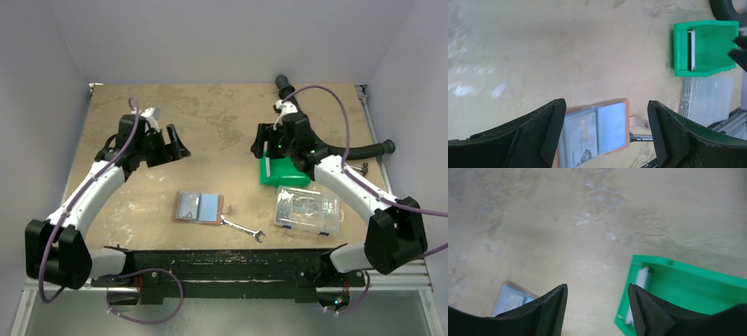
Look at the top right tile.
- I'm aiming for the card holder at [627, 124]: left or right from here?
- Right
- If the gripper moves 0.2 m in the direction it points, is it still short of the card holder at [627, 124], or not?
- Nope
